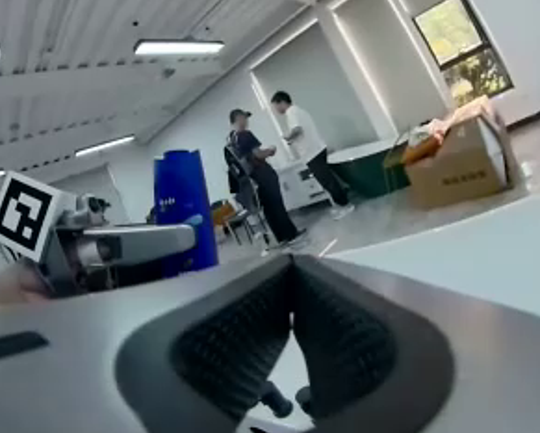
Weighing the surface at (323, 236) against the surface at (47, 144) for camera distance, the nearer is the surface at (323, 236).
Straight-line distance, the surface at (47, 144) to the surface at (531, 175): 20.1ft.
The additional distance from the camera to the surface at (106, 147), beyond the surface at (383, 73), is 5.4ft.
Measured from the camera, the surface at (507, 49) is 7.0ft away.
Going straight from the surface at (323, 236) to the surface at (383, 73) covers 7.2ft.
